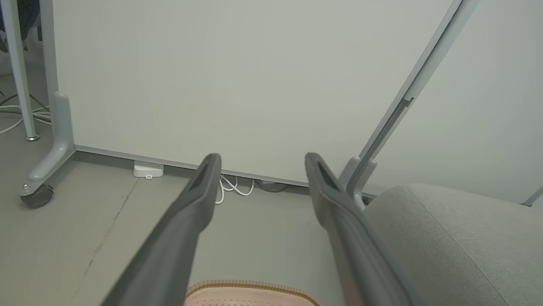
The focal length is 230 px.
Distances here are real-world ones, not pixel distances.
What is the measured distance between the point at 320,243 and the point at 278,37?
65.7 cm

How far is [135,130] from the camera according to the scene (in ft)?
2.21

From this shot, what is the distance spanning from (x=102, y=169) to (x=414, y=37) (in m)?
1.04

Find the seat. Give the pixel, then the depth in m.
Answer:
(466,244), 0.433 m

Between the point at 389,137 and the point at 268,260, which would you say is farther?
the point at 389,137

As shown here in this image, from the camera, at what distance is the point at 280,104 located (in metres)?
0.69

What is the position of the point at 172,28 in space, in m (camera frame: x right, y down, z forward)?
(-0.240, -0.303, 0.537)

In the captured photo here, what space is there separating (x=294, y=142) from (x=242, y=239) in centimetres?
35.0

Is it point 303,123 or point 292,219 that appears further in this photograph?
point 292,219

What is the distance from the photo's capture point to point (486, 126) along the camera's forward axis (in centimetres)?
84.7

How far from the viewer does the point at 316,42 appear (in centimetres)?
60.4

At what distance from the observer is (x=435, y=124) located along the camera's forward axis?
0.82 metres

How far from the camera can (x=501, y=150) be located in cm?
93.3

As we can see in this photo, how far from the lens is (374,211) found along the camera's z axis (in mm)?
629

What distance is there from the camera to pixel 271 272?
2.097 ft

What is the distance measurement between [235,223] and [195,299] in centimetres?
32.5

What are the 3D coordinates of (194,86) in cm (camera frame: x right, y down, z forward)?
(-21.3, -18.6, 62.4)

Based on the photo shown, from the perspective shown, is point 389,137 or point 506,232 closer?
point 506,232
